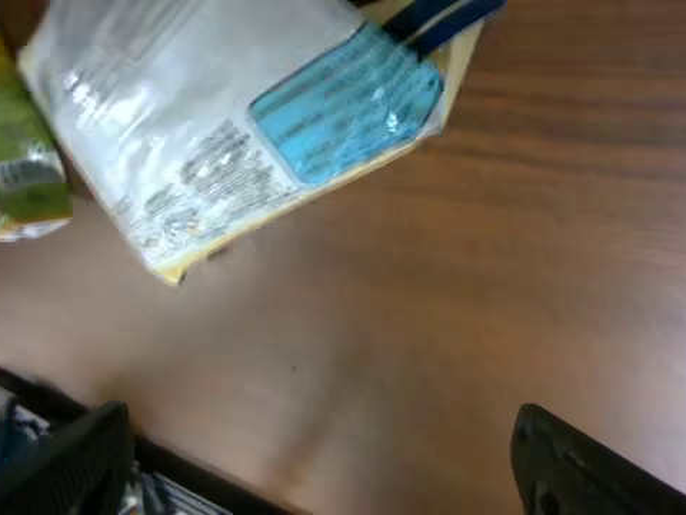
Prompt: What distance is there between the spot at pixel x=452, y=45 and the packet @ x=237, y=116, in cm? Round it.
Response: 7cm

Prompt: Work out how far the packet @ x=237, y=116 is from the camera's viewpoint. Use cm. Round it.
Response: 14cm

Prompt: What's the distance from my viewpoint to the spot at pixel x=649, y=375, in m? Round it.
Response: 0.18m

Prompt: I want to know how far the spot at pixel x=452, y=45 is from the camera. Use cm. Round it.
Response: 12cm

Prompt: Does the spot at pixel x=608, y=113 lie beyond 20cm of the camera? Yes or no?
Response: no

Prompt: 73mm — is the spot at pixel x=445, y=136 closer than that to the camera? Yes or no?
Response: no

